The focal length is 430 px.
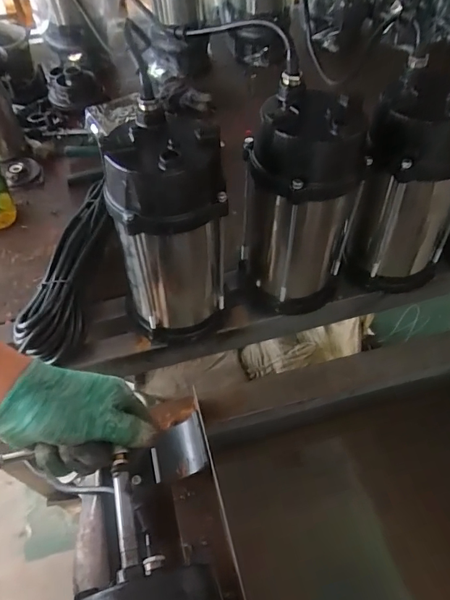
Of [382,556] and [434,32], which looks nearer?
[382,556]

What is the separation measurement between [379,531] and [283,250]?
0.391 m

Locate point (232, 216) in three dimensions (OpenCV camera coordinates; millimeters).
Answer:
(14, -149, 763)

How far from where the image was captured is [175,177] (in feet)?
1.259

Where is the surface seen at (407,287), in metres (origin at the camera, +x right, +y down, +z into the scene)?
(0.259, -0.018, 0.605)

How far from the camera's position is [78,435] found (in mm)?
342

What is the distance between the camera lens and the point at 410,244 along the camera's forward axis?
56.3 centimetres

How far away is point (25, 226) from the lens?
738 millimetres

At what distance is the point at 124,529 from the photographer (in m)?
0.334

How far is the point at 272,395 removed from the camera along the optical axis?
51.2 cm

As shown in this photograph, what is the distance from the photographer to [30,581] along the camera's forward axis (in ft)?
3.590

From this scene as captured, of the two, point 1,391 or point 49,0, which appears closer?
point 1,391

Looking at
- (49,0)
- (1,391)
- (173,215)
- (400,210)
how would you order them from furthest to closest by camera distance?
(49,0), (400,210), (173,215), (1,391)

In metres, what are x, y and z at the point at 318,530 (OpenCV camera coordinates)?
(0.123, 0.306, 0.565)

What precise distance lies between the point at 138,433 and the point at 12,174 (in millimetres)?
639

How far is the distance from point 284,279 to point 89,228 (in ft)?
0.968

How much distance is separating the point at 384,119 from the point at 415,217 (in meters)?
0.136

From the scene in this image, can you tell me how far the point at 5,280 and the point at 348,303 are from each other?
20.51 inches

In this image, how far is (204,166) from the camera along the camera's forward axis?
1.300 ft

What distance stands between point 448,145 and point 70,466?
0.482m

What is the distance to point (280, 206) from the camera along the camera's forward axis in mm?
480

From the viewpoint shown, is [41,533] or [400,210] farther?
[41,533]

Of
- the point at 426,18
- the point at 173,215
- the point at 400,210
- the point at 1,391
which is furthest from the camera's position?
the point at 426,18
